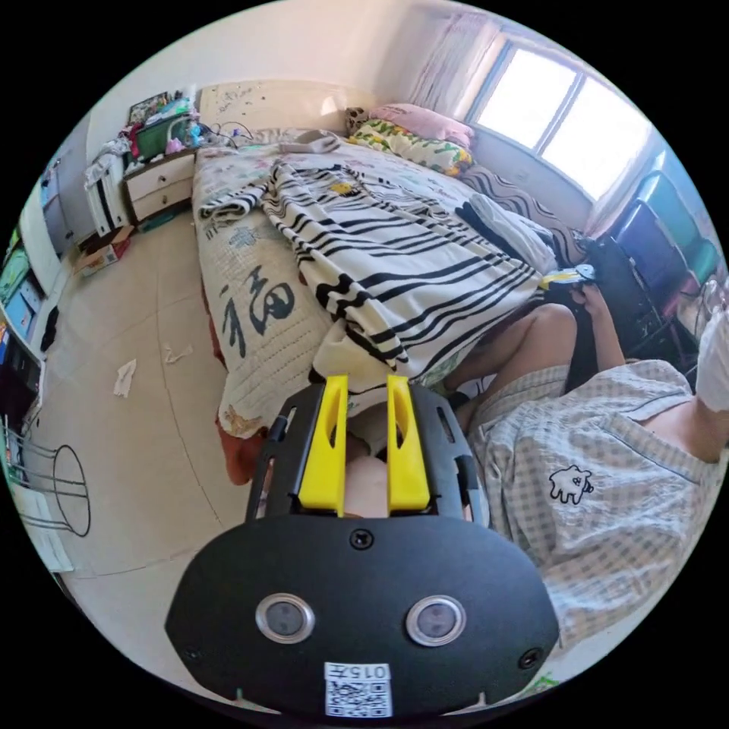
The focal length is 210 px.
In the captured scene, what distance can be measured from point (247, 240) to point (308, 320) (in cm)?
18.9

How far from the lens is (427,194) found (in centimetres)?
53.8

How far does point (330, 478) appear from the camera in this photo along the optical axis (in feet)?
0.217

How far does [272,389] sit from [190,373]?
2.115 ft

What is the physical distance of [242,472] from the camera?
1.054ft

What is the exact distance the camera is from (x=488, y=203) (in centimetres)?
47.2

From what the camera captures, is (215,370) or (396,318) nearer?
(396,318)

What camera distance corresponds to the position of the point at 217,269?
9.38 inches

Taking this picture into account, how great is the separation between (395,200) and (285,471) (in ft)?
1.953

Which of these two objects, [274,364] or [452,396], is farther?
[452,396]

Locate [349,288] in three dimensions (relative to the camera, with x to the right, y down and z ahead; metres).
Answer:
(-0.017, -0.076, 0.189)

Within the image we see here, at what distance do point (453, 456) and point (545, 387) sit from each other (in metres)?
0.530

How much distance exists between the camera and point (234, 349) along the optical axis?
20.6 centimetres

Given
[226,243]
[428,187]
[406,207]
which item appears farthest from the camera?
[428,187]

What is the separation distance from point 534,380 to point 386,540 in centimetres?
56.4

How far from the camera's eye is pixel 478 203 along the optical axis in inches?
18.65

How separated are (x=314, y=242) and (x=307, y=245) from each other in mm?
30

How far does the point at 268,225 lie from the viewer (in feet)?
0.870

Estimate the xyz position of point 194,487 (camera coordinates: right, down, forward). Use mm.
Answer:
(-524, 353, 450)

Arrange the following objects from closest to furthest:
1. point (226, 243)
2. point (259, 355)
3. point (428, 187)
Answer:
point (259, 355) < point (226, 243) < point (428, 187)

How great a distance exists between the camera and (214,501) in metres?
0.454

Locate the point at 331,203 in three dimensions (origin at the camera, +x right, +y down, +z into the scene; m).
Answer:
(-0.072, -0.329, 0.339)

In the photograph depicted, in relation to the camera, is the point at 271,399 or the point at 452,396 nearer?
the point at 271,399
